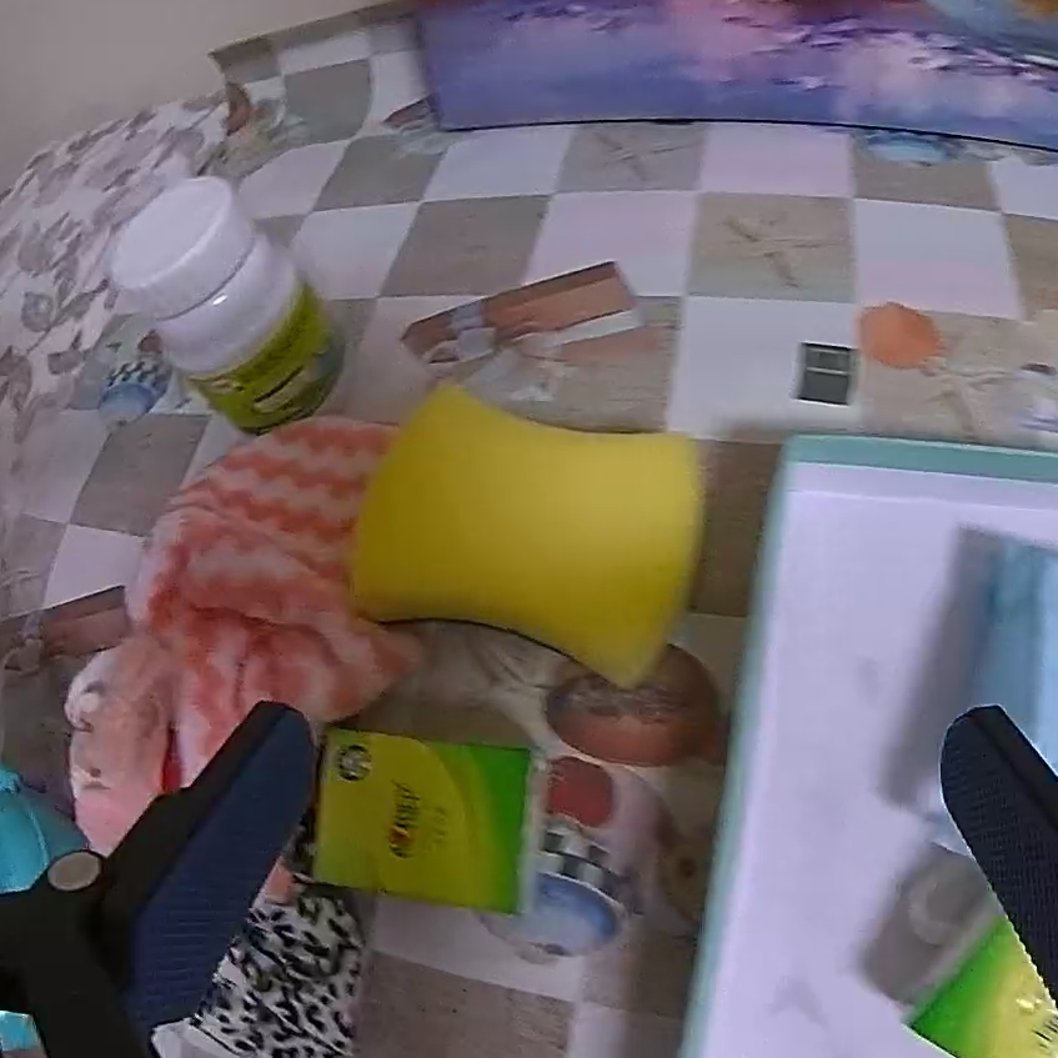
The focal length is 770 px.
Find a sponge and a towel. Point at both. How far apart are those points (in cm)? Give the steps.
Sponge: at (555, 537), depth ≈ 21.3 cm
Towel: at (242, 616), depth ≈ 20.7 cm
Offset across the image ≈ 9.8 cm
Depth offset = 21.3 − 20.7 = 0.6 cm
Total distance = √(offset across the image² + depth offset²) = √(9.8² + 0.6²) = 9.8 cm
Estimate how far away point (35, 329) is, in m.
0.369
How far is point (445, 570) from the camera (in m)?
0.211
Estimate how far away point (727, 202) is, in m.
0.313
